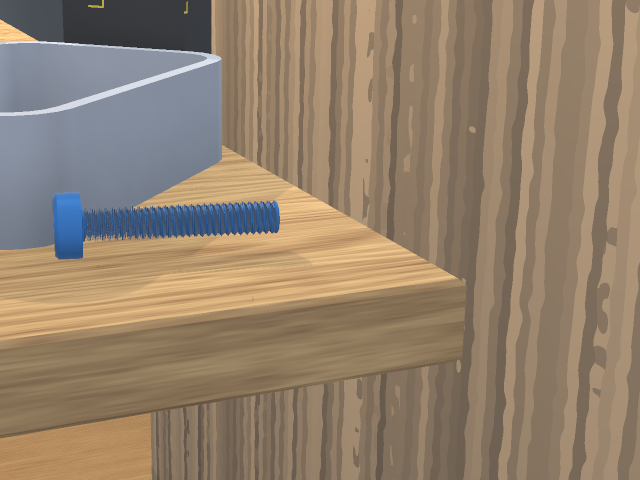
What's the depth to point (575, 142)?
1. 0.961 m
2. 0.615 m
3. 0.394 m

2

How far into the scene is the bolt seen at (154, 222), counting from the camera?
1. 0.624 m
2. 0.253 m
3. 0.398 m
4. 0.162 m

3

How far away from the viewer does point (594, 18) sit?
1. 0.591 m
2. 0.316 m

1

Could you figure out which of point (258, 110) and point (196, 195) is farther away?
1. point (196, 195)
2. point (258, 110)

2

